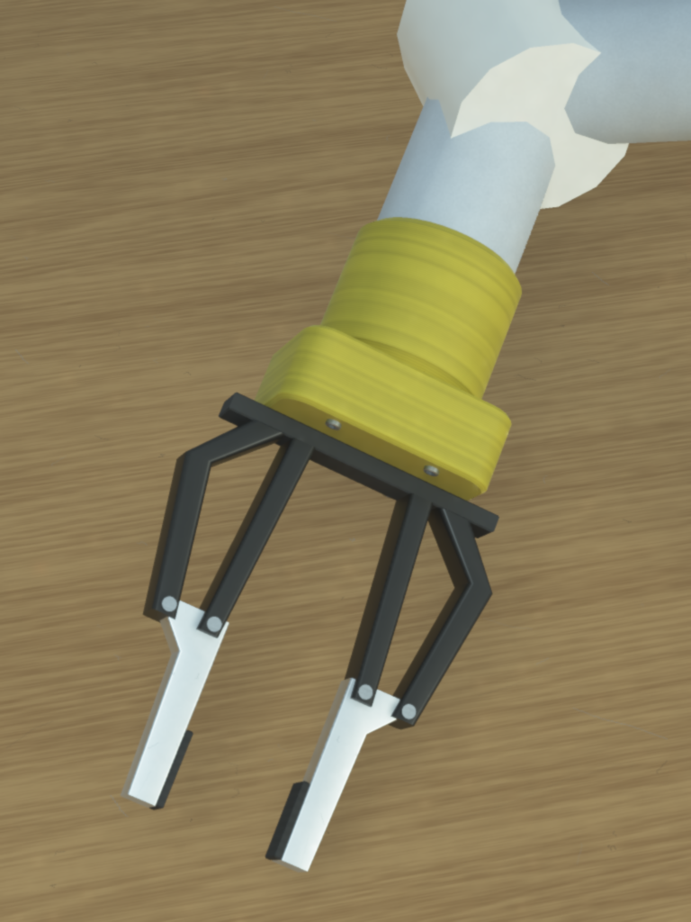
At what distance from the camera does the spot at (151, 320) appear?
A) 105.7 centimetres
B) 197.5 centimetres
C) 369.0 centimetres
A
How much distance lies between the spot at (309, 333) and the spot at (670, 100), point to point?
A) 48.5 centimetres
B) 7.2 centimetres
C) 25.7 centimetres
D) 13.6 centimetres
D
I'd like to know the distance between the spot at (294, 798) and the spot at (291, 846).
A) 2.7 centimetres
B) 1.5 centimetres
B
